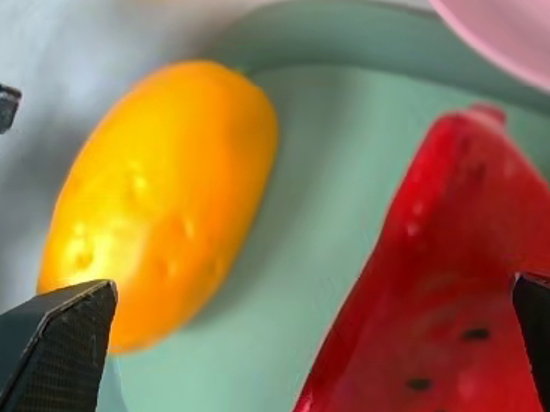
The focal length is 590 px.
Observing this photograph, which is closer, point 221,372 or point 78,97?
point 221,372

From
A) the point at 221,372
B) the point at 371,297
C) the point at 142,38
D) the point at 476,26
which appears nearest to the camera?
the point at 371,297

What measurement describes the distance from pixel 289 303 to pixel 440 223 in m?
0.102

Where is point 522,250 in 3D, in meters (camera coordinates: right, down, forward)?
(0.046, 0.008, 0.111)

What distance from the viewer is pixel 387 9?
0.194 meters

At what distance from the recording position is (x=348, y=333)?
10.3 centimetres

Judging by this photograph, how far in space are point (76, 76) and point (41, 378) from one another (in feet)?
0.830

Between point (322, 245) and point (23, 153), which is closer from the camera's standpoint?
point (322, 245)

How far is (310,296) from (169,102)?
0.076m

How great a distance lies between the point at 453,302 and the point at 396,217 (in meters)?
0.020

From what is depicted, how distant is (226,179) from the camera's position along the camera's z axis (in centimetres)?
18.7

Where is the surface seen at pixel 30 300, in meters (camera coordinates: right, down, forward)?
(-0.035, 0.014, 0.084)

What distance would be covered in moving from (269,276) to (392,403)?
98 mm

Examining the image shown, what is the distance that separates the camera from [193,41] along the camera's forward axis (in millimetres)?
245

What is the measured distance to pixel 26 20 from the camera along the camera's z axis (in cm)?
33.5

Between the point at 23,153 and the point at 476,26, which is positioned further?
the point at 23,153

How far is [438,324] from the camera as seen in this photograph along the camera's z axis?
0.107 metres

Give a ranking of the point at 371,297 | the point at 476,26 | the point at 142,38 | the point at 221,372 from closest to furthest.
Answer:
the point at 371,297 < the point at 476,26 < the point at 221,372 < the point at 142,38

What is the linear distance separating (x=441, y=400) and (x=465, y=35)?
0.090 metres

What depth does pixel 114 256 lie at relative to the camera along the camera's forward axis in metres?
0.180

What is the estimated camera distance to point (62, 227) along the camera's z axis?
19.1 cm

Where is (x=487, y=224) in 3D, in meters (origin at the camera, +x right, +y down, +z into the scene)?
(0.038, 0.003, 0.106)

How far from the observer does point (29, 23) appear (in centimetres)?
33.4
